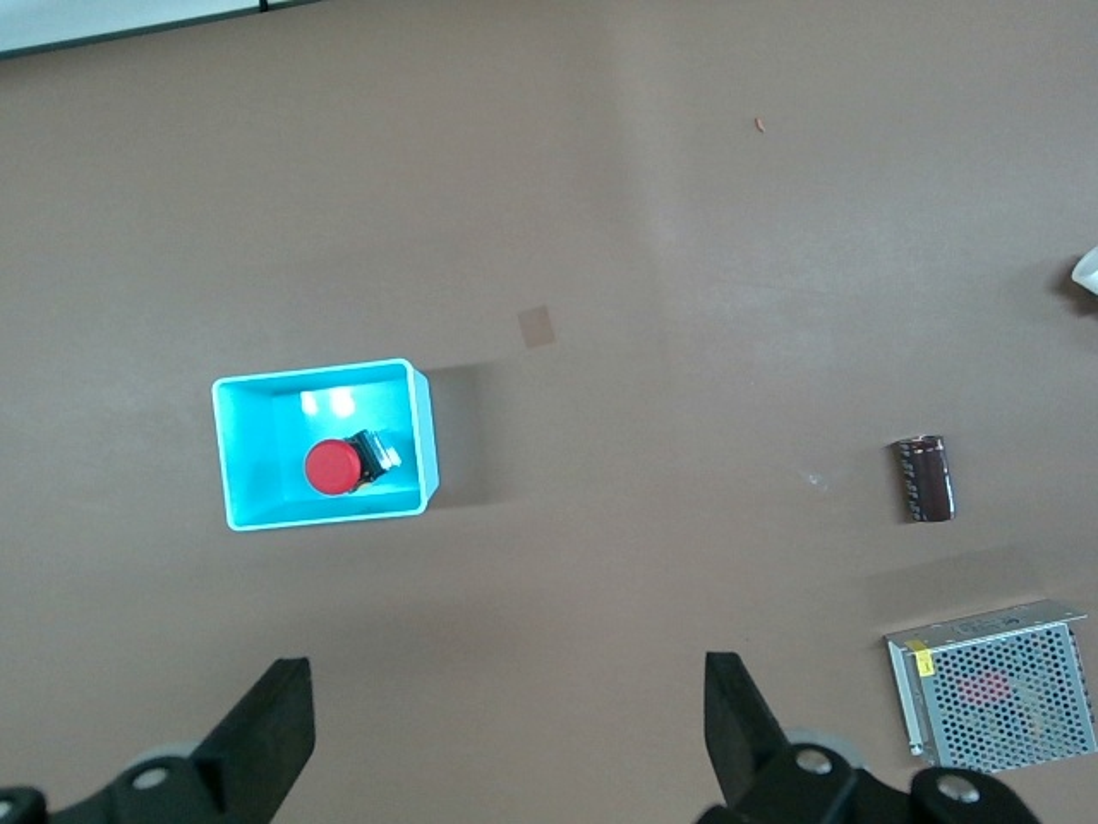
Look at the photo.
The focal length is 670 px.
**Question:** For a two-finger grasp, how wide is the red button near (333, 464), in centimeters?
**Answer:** 4

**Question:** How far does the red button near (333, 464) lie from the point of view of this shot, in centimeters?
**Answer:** 45

